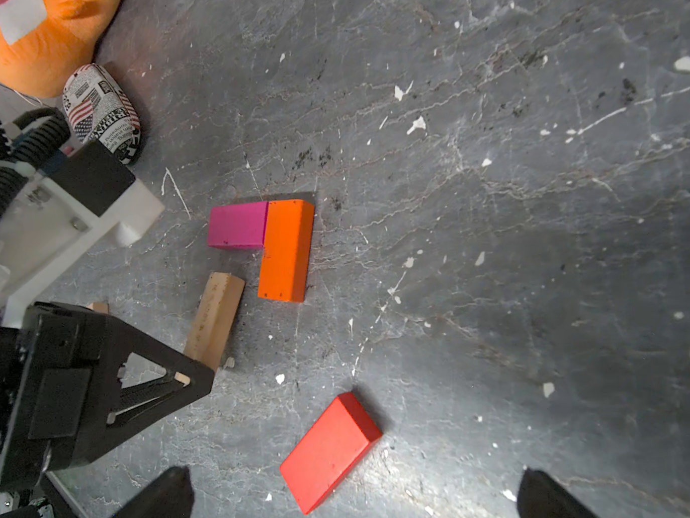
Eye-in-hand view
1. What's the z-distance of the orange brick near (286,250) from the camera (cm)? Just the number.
21.3
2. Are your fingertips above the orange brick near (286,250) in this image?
no
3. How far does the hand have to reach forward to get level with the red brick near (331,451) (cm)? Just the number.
6.5
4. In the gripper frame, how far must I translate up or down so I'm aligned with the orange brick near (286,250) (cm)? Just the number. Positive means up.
1.4
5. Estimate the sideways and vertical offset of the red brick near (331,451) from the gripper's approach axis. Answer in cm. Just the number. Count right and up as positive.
[-1.7, -6.6]
